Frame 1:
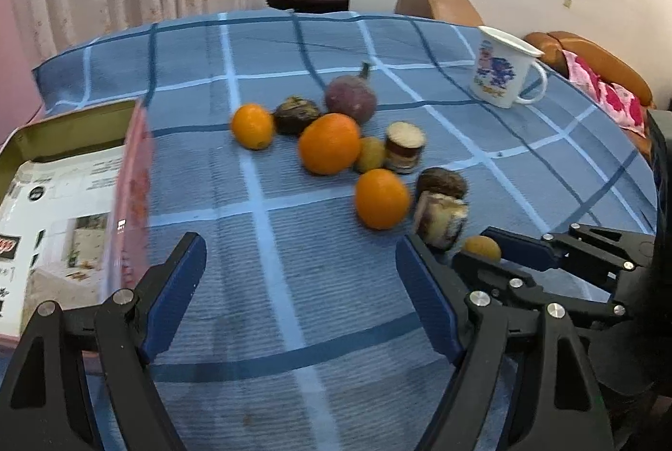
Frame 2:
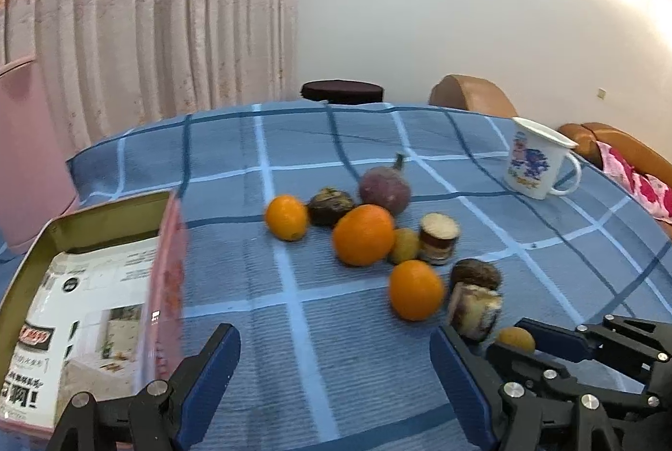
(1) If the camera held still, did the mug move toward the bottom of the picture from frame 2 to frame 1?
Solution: no
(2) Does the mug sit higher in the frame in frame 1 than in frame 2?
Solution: yes
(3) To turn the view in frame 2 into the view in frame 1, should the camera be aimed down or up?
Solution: down
